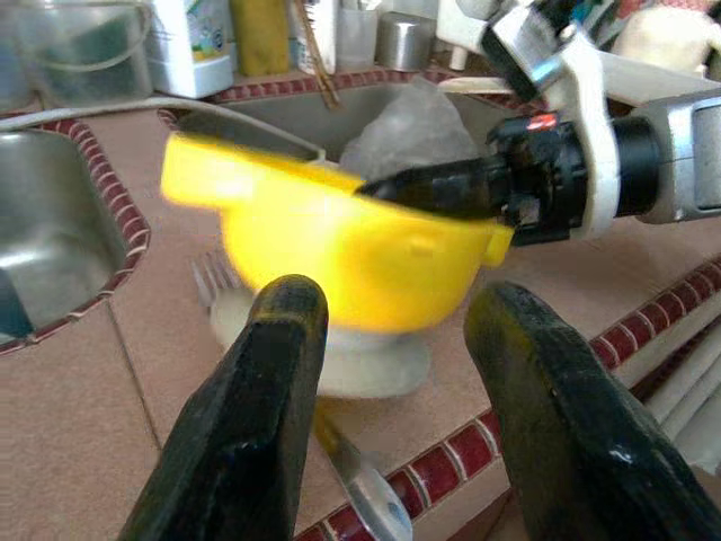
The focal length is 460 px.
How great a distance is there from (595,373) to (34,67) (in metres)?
0.52

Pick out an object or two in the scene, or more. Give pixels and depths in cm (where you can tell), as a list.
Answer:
- fork [348, 485]: 17.2 cm
- pale dish [337, 358]

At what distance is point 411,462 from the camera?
182mm

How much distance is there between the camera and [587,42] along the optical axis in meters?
0.19

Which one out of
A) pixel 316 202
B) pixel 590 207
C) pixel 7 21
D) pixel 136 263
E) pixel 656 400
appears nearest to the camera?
pixel 316 202

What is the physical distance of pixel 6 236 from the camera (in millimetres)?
469

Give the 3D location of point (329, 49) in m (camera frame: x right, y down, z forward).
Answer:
(-0.046, -0.289, 0.597)

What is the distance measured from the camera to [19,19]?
39.6cm

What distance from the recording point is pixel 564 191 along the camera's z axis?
19.7 centimetres

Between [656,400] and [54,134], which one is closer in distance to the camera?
[54,134]

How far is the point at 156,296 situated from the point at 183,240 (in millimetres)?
55

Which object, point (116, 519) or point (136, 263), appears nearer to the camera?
point (116, 519)

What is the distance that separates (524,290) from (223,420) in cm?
6.8

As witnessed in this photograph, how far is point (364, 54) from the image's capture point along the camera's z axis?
25.33 inches

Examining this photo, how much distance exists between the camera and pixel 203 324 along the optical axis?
0.23 meters

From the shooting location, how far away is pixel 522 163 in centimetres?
19.8

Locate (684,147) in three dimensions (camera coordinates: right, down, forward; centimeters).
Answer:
(13.8, -5.2, 19.5)
